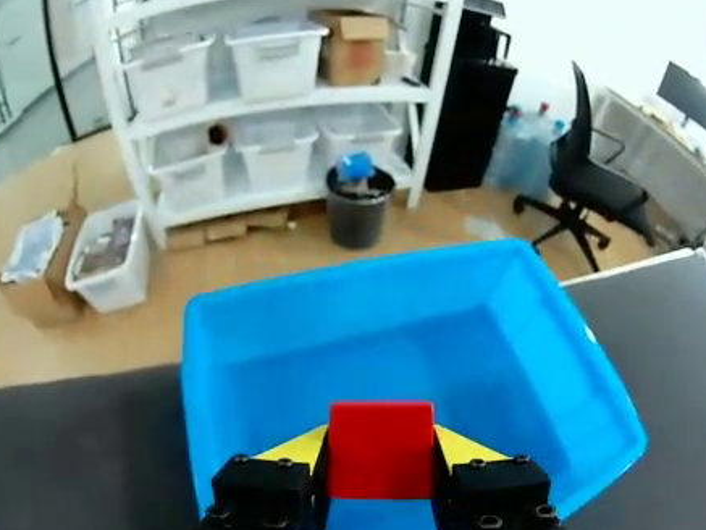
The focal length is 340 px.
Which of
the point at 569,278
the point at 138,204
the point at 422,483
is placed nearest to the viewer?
the point at 422,483

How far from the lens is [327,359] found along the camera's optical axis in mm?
226

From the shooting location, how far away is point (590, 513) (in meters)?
0.148

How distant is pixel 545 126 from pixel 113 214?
7.073ft

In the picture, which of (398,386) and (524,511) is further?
(398,386)

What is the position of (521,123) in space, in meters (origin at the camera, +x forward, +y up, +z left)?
(1.538, 0.773, -0.863)

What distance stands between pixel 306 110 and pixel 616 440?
1427 mm

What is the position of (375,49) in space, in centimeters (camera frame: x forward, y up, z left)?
(95.9, 71.3, -5.8)

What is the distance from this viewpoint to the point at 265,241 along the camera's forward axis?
134.6 cm

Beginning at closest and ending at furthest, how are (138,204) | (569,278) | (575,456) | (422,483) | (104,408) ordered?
(422,483)
(575,456)
(104,408)
(138,204)
(569,278)

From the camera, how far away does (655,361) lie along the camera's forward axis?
0.235 meters

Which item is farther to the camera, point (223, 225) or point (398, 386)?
point (223, 225)

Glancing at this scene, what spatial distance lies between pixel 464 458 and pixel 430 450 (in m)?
0.018

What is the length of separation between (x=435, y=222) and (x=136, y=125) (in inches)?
49.78

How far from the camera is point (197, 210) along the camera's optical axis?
1228 mm

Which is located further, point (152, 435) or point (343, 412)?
point (152, 435)

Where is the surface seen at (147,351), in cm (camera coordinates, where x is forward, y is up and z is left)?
(98.9, -27.3, 71.0)

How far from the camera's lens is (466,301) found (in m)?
0.248

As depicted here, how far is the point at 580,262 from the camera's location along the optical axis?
1.382 meters

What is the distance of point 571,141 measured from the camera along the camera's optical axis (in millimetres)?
1100

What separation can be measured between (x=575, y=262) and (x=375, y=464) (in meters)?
1.658

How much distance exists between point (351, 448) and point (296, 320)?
0.111m

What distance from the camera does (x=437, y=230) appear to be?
4.761 feet
